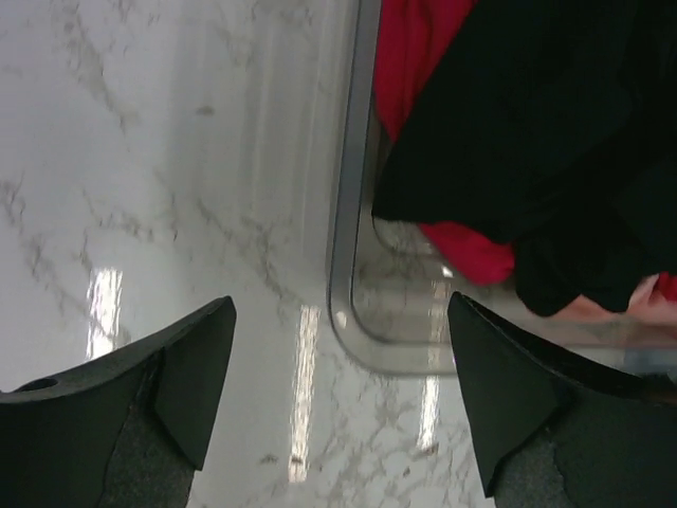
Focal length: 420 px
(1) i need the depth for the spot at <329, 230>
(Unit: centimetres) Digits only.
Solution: 27.8
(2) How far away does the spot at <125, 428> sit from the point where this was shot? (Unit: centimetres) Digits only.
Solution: 7.6
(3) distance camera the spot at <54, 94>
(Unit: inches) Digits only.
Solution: 8.6
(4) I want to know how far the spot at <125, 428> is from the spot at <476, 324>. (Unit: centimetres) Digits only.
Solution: 9.1
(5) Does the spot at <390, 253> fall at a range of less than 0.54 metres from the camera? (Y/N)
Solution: Y
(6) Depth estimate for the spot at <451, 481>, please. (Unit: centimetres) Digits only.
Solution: 33.5
